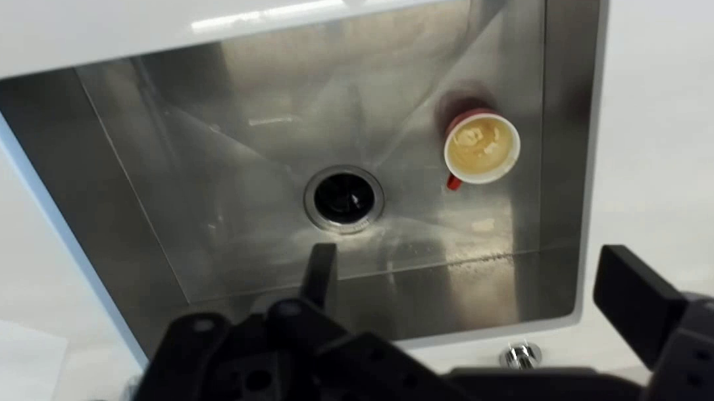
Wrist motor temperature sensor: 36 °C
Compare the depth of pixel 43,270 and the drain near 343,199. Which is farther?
drain near 343,199
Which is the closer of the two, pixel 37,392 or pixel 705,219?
pixel 705,219
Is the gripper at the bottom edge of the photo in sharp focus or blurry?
The gripper at the bottom edge looks blurry.
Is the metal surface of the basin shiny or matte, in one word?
Shiny
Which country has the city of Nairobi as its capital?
Kenya
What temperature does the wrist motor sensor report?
The wrist motor sensor reports 36 °C.
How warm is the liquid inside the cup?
The photo can't show the liquid's temperature, so I can't tell.
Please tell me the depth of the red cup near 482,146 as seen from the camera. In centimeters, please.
61.8
